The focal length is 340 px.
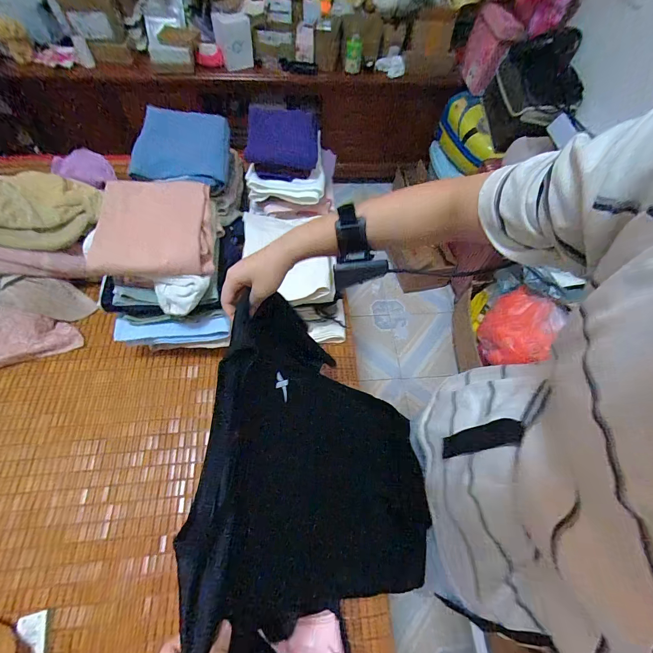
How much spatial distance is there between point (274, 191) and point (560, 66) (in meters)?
1.177

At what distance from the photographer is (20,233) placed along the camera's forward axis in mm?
811

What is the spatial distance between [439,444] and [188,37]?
5.815 feet

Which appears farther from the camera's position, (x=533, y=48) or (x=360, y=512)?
(x=533, y=48)

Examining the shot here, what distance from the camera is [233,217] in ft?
3.286

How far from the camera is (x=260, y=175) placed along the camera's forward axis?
0.913m

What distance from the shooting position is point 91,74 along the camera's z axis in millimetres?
1389

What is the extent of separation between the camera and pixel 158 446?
757mm

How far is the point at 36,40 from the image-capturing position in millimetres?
1308

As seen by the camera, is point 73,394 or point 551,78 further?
point 551,78

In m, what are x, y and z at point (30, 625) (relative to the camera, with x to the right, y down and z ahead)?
(-0.505, 0.511, 0.587)

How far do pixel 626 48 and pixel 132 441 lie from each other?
1.962 metres

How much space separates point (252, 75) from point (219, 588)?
167.5 cm

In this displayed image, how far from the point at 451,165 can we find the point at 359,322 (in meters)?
0.799

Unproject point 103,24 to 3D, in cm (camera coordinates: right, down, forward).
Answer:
(-81.1, -109.8, 125.2)

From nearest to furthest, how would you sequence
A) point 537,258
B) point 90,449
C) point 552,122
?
point 537,258 → point 90,449 → point 552,122

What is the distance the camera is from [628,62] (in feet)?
4.051

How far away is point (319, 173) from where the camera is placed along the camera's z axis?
0.927m

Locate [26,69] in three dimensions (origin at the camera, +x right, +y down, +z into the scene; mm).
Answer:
(-1221, -1044, 1397)

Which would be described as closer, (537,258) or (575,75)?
(537,258)

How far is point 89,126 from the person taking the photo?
1.652 m

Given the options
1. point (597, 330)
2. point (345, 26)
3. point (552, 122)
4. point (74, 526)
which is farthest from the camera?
point (345, 26)

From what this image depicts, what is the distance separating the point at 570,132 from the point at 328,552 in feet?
4.918
